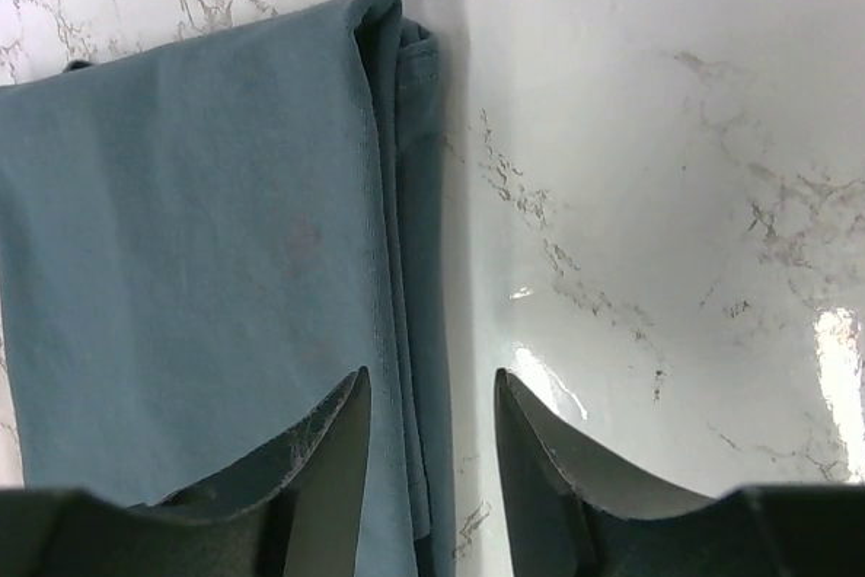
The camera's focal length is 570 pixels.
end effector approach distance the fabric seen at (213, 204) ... 74 millimeters
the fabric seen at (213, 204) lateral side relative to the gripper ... left
